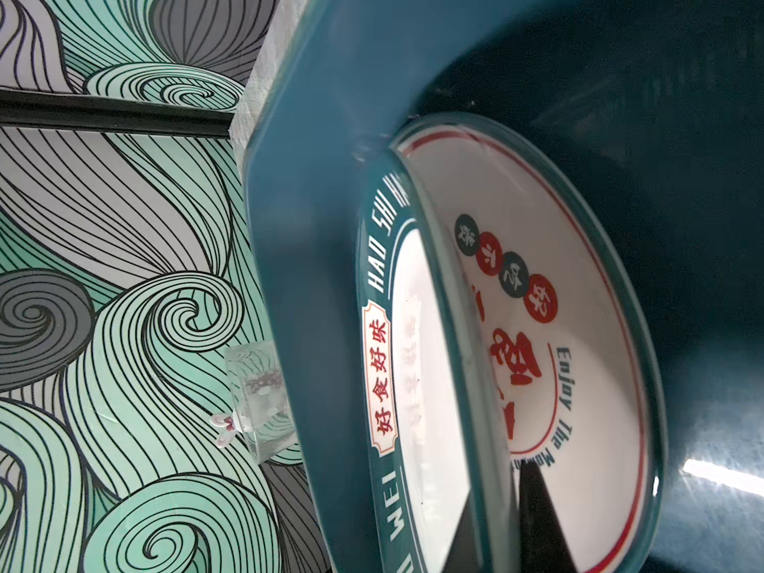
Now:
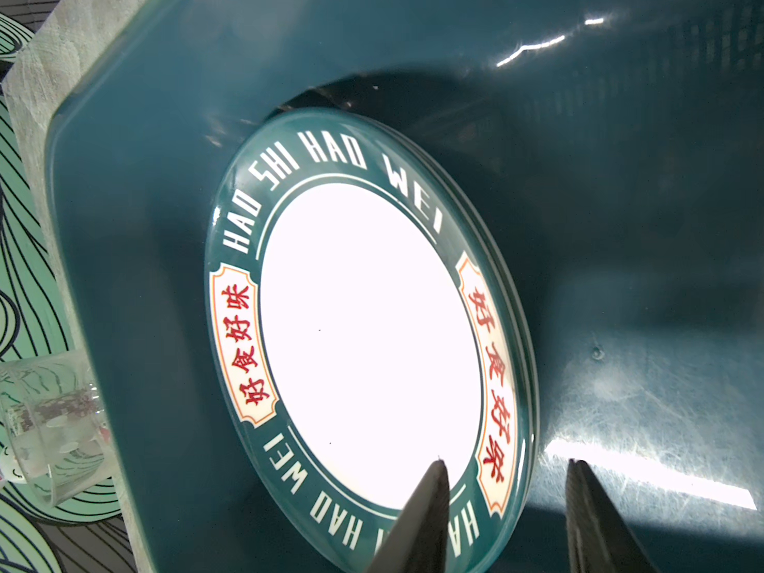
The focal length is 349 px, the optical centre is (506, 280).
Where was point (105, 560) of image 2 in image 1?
[299, 496]
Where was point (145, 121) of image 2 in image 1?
[306, 149]
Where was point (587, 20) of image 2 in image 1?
out of view
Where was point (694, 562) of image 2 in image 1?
out of view
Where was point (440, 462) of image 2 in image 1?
moved
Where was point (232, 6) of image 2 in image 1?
[365, 19]
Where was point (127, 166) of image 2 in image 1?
[296, 190]
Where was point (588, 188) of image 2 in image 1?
out of view
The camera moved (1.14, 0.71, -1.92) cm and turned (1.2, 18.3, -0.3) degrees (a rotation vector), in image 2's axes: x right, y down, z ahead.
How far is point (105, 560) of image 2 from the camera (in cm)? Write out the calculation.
Match in image 1: (299, 496)
Lens distortion: small, but non-square pixels can throw off triangulation
Estimated depth ~ 47.0 cm
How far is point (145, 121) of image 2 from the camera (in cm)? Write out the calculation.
Match in image 1: (306, 149)
Lens distortion: small, but non-square pixels can throw off triangulation
Estimated depth ~ 14.9 cm
